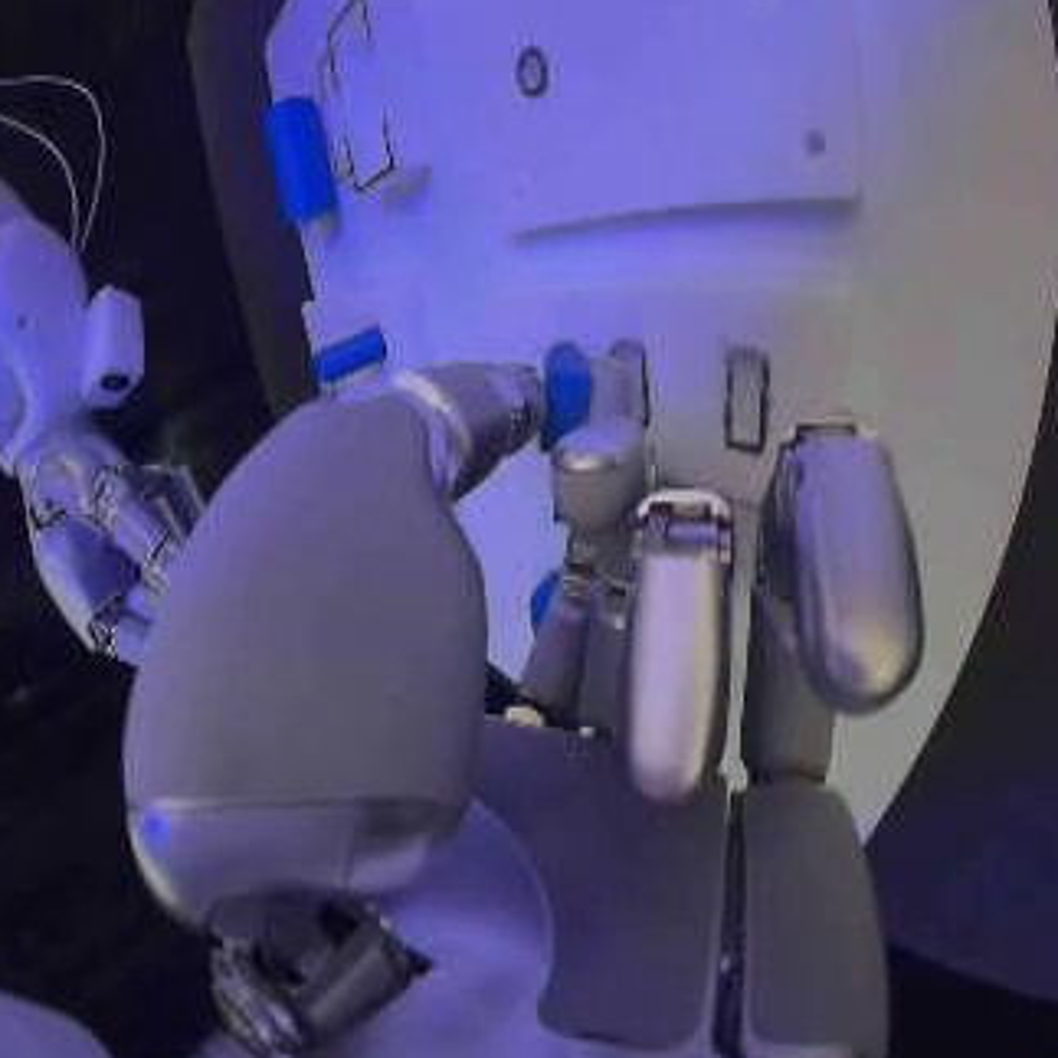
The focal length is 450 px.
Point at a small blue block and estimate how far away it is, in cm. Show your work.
Pixel: (296, 135)
Edge pixels: (289, 99), (310, 218)
Size in pixels = sqrt((310 - 289)**2 + (218 - 99)**2) = 121 px
True size ~ 5.5 cm
Depth = focal length * true size / size in pixels = 450 * 5.5 / 121 = 20.5 cm
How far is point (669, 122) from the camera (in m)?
0.09
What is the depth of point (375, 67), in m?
0.16
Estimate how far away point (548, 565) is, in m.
0.19
